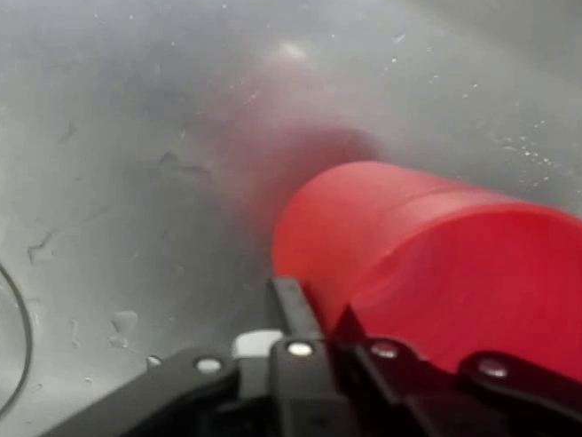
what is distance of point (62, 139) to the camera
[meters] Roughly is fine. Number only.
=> 0.24
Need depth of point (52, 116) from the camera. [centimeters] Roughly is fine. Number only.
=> 23
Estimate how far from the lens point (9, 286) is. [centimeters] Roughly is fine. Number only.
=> 25
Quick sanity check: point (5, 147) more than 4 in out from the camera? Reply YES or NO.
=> YES
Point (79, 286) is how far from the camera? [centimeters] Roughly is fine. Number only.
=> 26
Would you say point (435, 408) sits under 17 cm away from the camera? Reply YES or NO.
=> YES
